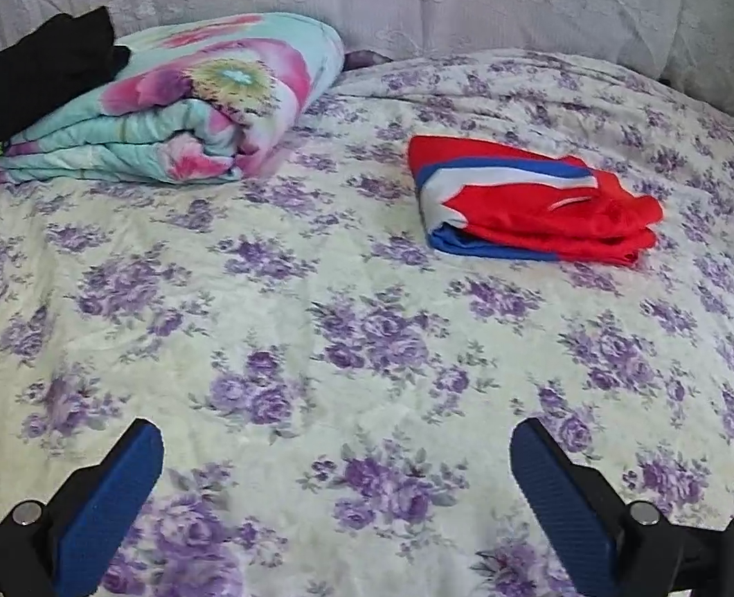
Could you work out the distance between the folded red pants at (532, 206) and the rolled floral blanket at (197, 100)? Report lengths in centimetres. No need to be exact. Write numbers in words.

thirty centimetres

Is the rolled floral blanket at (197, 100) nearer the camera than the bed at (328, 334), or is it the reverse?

the bed

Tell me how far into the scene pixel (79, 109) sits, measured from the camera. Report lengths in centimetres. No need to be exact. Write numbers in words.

thirty-two centimetres

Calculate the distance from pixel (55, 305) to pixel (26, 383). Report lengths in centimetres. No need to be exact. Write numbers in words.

six centimetres

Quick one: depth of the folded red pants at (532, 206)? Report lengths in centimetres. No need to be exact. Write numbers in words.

thirty-four centimetres

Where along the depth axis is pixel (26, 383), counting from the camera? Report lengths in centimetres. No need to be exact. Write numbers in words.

seventeen centimetres

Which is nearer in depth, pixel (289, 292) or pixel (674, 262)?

pixel (289, 292)

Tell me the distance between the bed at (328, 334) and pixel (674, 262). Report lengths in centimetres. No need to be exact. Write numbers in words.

thirty-seven centimetres

